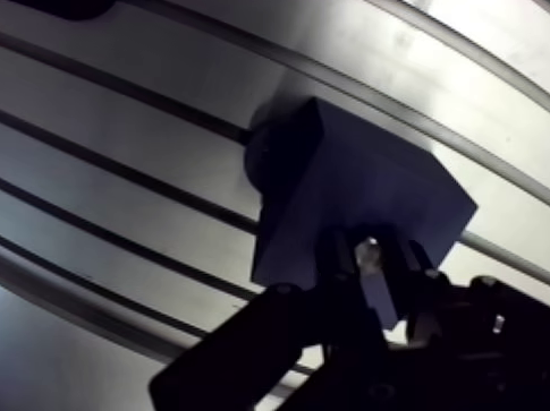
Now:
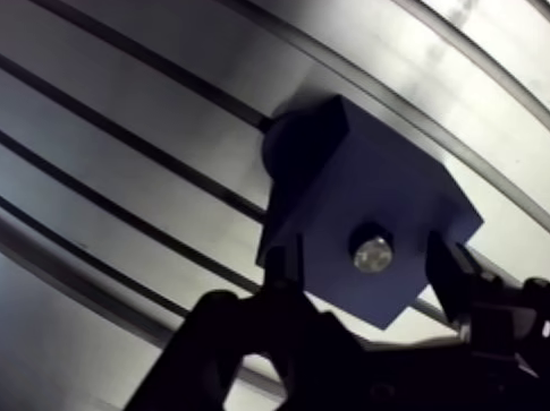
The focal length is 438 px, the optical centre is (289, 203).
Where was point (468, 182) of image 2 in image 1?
[460, 168]
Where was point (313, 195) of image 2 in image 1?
[291, 203]
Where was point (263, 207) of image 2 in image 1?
[256, 220]
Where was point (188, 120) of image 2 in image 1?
[171, 143]
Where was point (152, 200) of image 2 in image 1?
[148, 226]
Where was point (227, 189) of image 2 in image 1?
[219, 206]
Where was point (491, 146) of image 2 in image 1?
[478, 128]
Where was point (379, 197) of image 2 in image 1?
[358, 197]
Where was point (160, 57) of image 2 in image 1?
[135, 85]
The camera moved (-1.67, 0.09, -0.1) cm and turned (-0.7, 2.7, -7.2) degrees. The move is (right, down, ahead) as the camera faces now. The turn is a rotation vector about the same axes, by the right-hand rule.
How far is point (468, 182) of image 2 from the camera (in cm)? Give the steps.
Match in image 1: (460, 168)
Lens distortion: too large to triangulate
Depth by eye ≈ 24.6 cm
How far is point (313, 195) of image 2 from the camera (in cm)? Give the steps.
Match in image 1: (291, 203)
Lens distortion: small
Corrected for the turn = (291, 203) rotated by (0.7, -2.7, 7.2) degrees = (271, 197)
Disparity in x = 271 - 313 = -42 px
Pixels from centre = 271 - 289 = -18 px
Depth = (focal length · move right - pixels from centre · move ahead) / disparity = (438 · (-1.67) - (-18) · (-0.1)) / (-42) = (-731.46 - 1.8) / (-42) = -733.26 / (-42) = 17.5 cm
